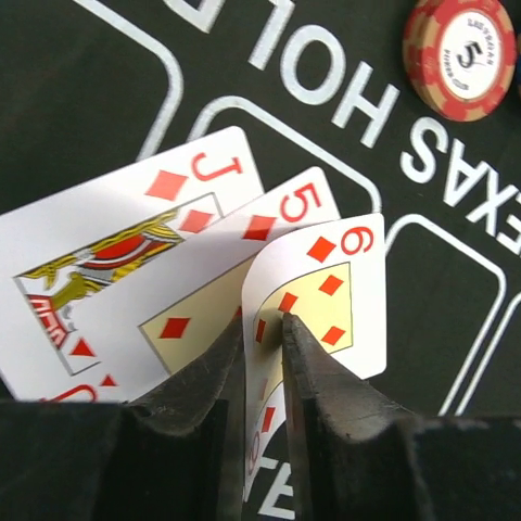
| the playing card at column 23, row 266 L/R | left |
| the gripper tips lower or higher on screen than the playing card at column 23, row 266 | lower |
